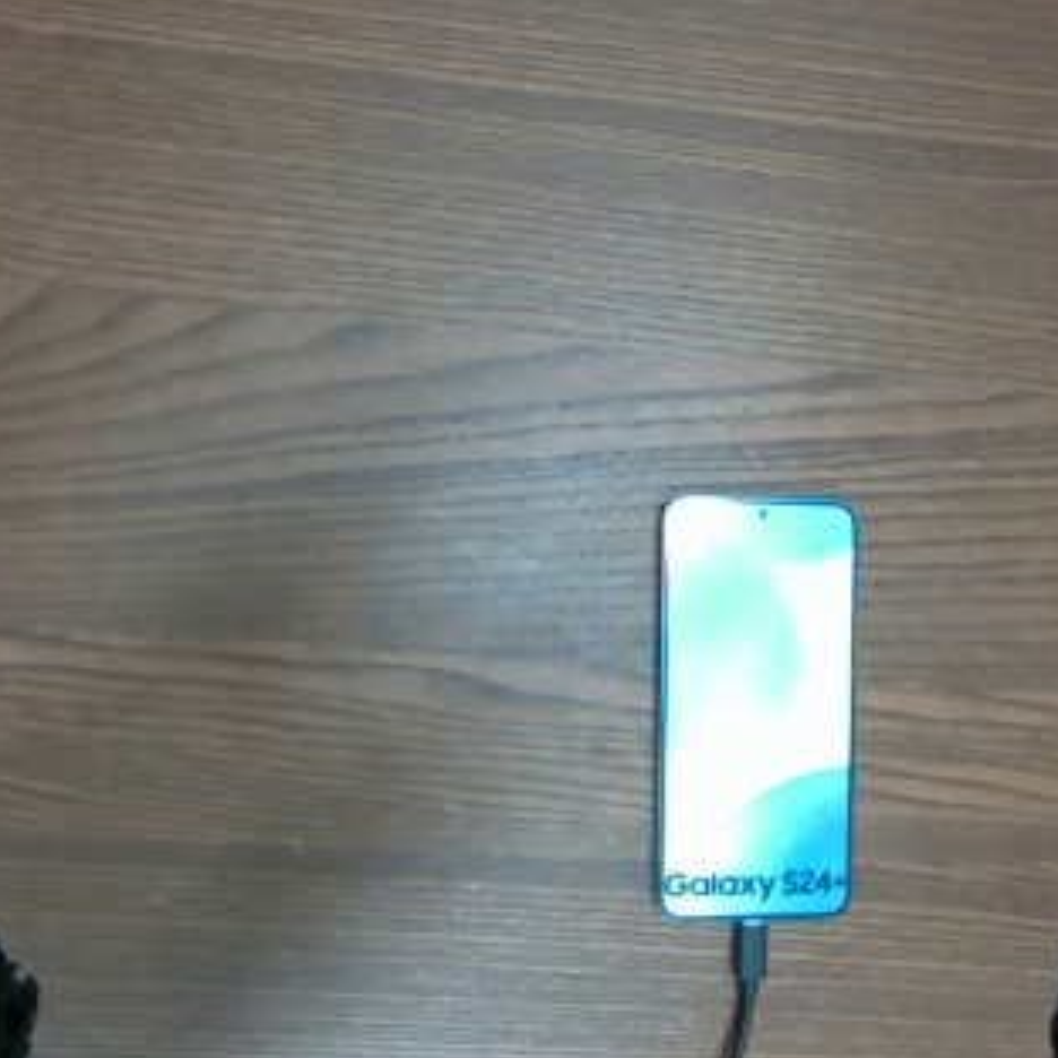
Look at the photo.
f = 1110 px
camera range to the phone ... 41.5 centimeters
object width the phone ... 7.5 centimeters
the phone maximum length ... 15.7 centimeters
